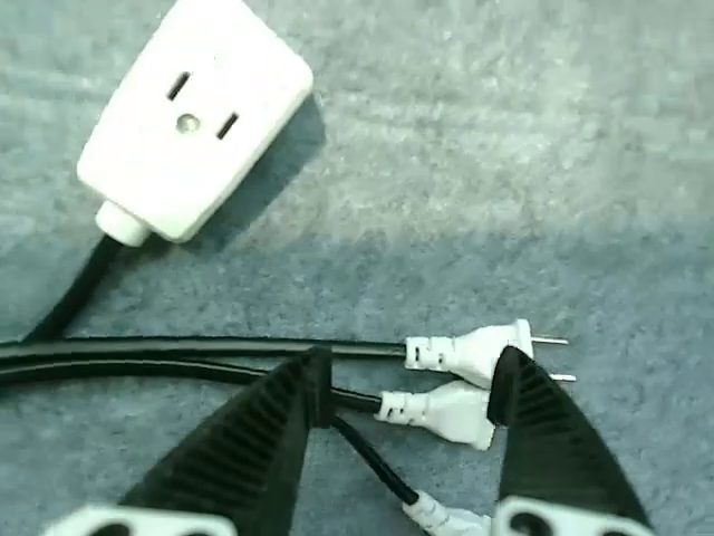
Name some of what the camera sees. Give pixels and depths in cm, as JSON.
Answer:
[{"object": "grey carpet", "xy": [536, 146], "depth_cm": 15.5}, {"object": "white rectangular outlet socket", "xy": [192, 122], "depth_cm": 11.1}]

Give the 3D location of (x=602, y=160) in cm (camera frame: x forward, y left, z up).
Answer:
(16.4, -7.5, 3.5)

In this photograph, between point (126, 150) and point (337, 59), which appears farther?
point (337, 59)

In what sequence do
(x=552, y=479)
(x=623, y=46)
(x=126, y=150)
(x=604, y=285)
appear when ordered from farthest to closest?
(x=604, y=285) → (x=623, y=46) → (x=126, y=150) → (x=552, y=479)

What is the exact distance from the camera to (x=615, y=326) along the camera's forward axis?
0.185 meters

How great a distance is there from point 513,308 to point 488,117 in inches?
2.51

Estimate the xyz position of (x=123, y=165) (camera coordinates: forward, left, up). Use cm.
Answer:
(10.9, 5.3, 2.2)

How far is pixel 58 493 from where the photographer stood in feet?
0.477

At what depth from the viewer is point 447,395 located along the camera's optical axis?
169 millimetres

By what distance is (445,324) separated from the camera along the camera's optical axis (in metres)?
0.165

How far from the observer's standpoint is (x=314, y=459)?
167 millimetres

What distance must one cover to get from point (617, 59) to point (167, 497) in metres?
0.165

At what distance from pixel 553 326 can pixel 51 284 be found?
0.155 meters

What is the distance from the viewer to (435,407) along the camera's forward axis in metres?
0.168

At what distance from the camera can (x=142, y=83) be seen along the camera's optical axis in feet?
0.342

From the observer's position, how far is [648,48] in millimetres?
157

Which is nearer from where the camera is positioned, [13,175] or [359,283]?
[13,175]
